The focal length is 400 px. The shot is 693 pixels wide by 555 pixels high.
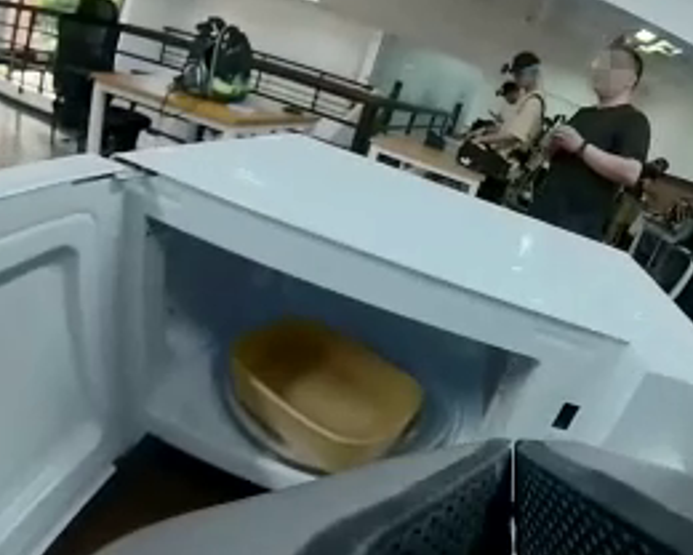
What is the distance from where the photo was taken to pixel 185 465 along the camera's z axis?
1.224ft

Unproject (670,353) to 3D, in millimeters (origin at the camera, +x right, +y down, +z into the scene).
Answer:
(192, 53, 190)

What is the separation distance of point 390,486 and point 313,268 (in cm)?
17.7

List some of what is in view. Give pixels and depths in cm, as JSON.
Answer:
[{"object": "container", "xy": [326, 390], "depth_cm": 42.9}]

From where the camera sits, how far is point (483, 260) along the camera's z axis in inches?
10.57

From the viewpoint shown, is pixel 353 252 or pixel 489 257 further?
pixel 489 257

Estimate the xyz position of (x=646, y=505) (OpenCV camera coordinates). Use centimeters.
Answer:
(4.9, 4.3, 5.3)

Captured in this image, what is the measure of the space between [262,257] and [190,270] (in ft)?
0.51

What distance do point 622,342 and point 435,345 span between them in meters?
0.31

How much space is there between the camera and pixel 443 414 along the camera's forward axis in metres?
0.42

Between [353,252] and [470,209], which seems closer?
[353,252]

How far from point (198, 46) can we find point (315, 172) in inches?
83.84

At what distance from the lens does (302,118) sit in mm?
2477

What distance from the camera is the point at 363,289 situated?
0.802ft

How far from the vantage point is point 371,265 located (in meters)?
0.24

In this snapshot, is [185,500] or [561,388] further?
[185,500]

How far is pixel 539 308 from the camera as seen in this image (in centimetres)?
21.5

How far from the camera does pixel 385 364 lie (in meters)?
0.41
